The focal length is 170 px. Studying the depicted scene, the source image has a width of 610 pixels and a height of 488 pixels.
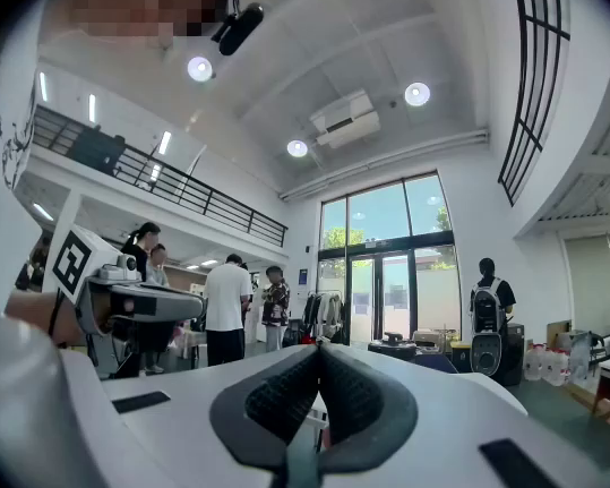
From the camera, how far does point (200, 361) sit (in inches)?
130.31

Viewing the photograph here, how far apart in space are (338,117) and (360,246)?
366.1 cm

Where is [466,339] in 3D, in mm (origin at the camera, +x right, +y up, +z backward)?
(3462, -1977, -2419)

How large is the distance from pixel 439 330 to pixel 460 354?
3.314 feet

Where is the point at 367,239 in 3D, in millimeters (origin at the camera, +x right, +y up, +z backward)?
(1897, 157, -5037)

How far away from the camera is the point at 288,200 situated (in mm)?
7266

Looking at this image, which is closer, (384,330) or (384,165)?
(384,330)

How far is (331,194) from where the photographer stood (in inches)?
240.59

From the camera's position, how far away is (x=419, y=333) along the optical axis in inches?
113.04

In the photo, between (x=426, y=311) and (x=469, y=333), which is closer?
(x=469, y=333)

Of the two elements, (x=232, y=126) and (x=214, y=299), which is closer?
(x=214, y=299)

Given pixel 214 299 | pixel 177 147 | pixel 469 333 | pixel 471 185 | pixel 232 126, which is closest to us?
pixel 214 299

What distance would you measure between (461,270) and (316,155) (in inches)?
217.71

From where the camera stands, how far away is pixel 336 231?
5857 millimetres

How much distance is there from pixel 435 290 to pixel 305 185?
209.94 inches

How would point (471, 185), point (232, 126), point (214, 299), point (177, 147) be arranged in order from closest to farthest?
point (214, 299) < point (471, 185) < point (177, 147) < point (232, 126)

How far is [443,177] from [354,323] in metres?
4.897

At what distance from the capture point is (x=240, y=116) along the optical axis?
4.998m

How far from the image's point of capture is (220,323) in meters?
1.701

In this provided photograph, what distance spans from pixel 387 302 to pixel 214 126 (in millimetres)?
7494

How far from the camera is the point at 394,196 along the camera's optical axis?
492.8 centimetres

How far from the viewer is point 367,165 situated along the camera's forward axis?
502.6 cm

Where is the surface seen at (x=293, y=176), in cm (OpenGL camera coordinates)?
(-52.4, 303.2, -747.1)
